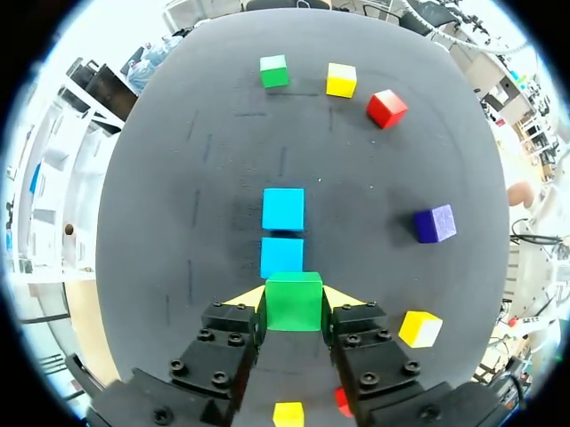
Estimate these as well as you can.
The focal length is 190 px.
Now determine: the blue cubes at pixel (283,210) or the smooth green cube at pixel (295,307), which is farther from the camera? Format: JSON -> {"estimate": "blue cubes"}
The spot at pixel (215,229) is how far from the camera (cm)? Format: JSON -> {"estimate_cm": 16.6}
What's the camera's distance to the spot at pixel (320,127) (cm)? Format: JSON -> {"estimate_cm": 17.7}
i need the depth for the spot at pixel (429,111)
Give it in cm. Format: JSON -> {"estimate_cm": 17.9}
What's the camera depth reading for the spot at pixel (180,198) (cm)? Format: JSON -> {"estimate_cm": 17.1}
